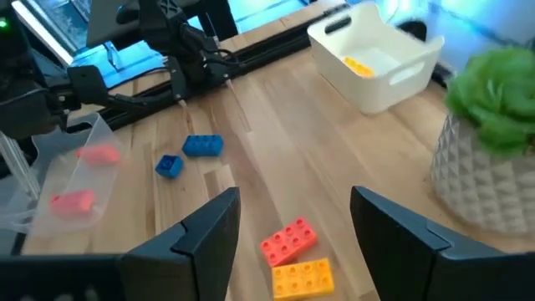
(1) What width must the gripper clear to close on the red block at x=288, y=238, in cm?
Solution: 3.7 cm
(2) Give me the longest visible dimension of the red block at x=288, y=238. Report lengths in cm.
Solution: 6.4 cm
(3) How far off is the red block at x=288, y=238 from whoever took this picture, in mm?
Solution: 320 mm
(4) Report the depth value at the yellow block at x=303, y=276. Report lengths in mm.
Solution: 290 mm
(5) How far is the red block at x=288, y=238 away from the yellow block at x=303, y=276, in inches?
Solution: 1.8 in
